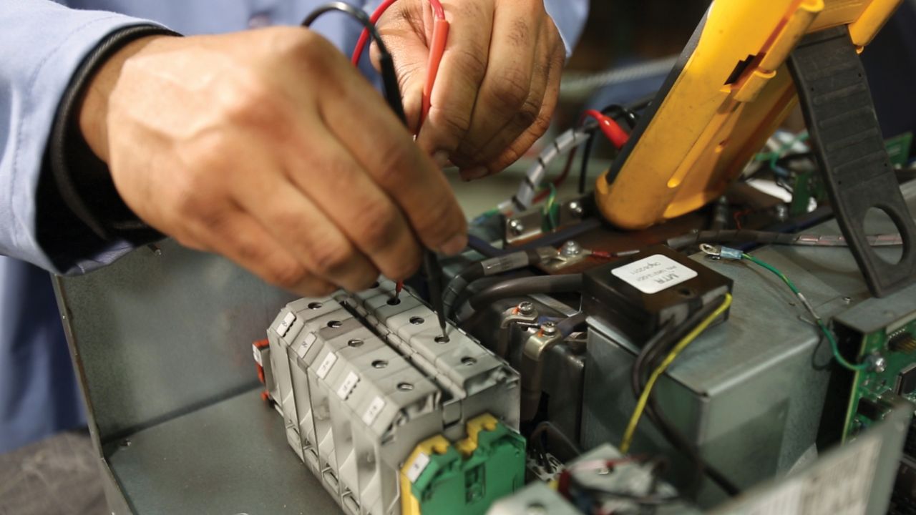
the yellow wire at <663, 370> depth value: 43 centimeters
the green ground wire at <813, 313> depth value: 47 centimeters
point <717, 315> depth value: 45 centimeters
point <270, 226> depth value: 39 centimeters
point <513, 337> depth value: 51 centimeters
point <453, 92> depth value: 53 centimeters
